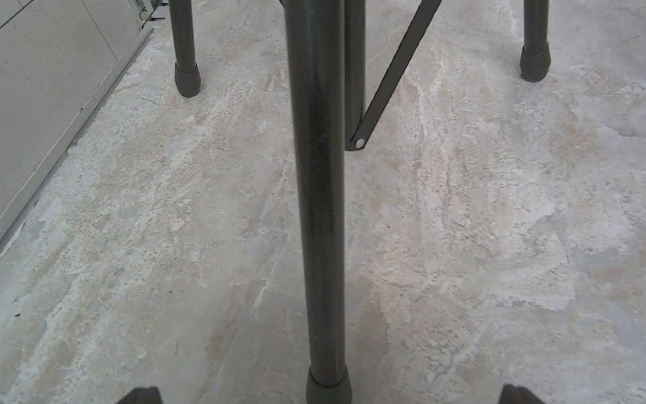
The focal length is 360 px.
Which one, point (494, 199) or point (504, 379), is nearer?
point (504, 379)

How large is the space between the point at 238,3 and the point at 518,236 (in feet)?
1.04

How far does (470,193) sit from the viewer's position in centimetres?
19.5

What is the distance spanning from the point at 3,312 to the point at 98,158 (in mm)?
98

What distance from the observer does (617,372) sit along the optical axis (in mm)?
143

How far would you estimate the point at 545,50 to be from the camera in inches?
8.42

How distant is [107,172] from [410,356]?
212mm

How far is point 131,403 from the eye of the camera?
3.21 inches

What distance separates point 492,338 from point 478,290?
0.02m

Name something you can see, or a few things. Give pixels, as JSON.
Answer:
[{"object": "black metal music-stand leg", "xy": [315, 190]}]

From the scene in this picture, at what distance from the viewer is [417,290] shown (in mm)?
171

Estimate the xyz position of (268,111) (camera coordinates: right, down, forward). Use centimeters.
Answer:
(-3.8, -6.0, 25.2)

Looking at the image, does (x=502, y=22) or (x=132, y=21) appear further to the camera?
(x=132, y=21)

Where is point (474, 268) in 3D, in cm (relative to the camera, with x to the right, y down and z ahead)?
(7.3, 3.0, 17.3)

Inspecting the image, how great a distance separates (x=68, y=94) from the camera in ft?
1.03

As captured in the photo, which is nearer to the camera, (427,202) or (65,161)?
(427,202)

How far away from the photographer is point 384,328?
0.16 metres

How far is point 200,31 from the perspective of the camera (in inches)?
12.82
